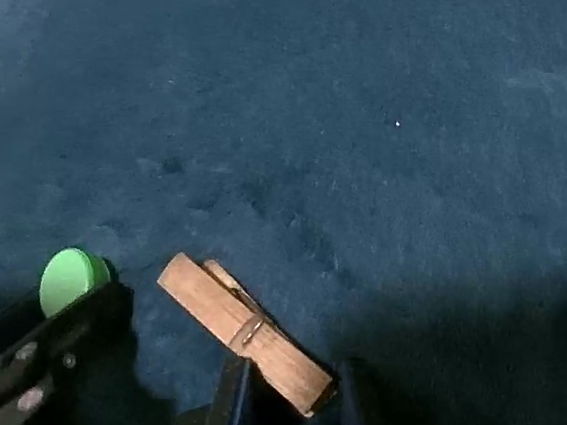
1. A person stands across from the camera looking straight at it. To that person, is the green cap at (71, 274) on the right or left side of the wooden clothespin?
right
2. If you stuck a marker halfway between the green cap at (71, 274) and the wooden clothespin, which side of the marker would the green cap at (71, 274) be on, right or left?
left
